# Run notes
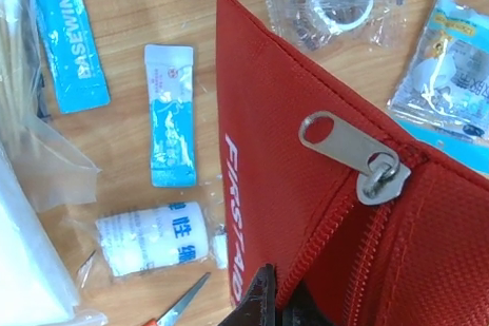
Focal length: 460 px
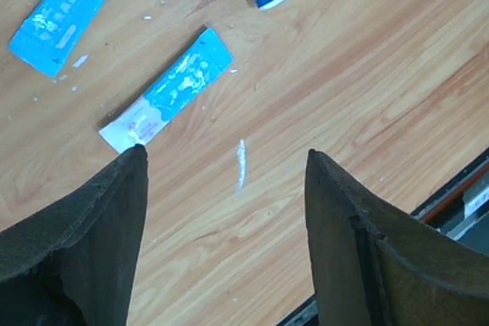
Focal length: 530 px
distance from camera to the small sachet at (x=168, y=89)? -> about 26.7cm
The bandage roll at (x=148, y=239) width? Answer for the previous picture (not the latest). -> about 3.1cm
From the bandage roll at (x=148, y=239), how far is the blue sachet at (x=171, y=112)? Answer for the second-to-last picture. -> about 6.8cm
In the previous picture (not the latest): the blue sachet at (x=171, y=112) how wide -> about 2.3cm
